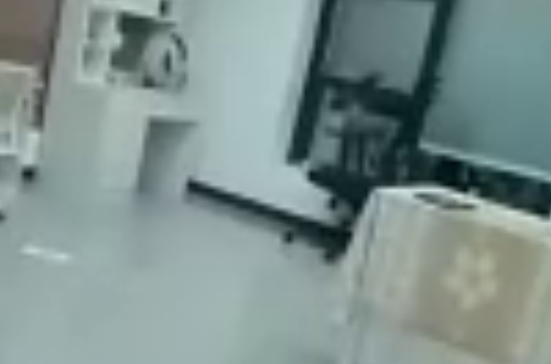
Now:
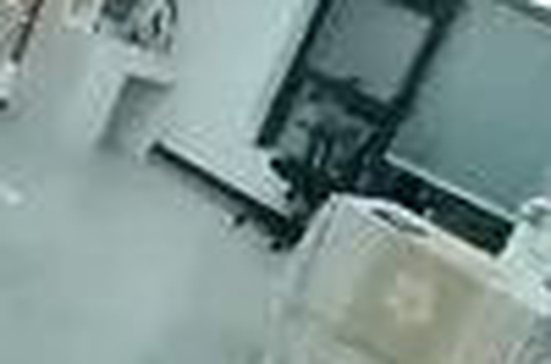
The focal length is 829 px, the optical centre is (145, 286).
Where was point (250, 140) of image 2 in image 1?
[282, 158]
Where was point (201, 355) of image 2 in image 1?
out of view
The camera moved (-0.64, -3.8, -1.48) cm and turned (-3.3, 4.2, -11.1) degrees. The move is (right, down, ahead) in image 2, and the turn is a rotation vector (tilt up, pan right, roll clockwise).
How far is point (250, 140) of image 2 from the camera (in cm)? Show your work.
In image 1: (282, 158)
Lens distortion: small
Corrected for the turn = (282, 158) rotated by (3.3, -4.2, 11.1) degrees = (248, 134)
Shift in y = 134 - 140 = -6 px, too small to triangulate
Depth by eye ≈ 572.9 cm
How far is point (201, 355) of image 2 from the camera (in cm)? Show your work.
In image 1: out of view, so can't triangulate
Depth by eye ≈ 311.0 cm
